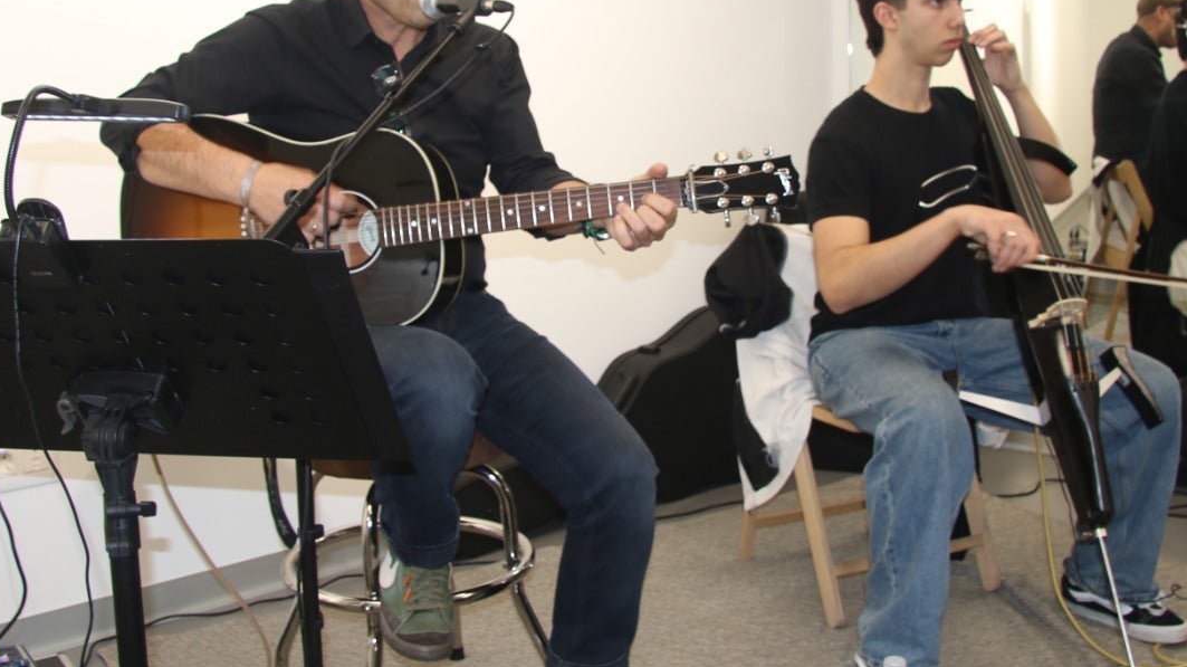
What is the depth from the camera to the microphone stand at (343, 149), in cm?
155.7
